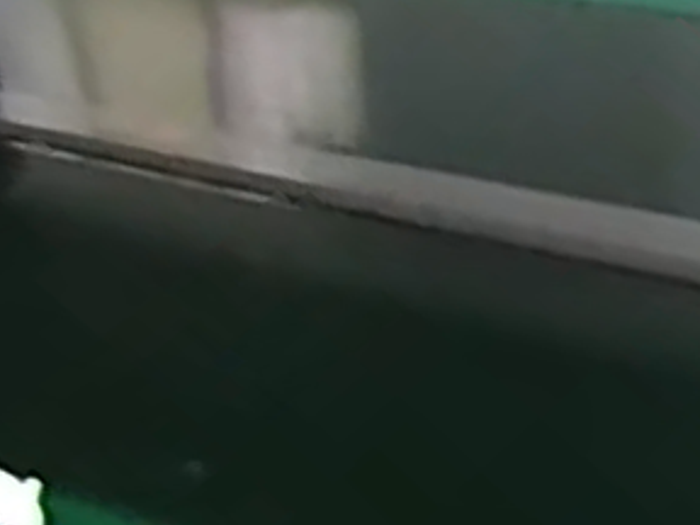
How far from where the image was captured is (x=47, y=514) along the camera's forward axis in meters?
0.721

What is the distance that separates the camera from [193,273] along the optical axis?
1.906 m

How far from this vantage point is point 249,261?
6.224 feet

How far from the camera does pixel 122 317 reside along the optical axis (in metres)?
1.961

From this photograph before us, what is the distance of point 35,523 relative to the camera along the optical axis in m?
0.712

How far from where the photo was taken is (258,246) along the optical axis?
1903 millimetres

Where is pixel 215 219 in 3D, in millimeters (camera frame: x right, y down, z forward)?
(-157, -50, 1886)

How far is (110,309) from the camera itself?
1.956 meters

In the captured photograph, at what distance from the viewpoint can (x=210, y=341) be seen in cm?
191.3

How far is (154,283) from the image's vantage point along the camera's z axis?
1.925m

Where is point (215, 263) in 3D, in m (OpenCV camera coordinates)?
(-0.157, 0.001, 1.891)

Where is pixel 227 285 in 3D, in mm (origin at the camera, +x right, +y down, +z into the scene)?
(-144, 27, 1905)
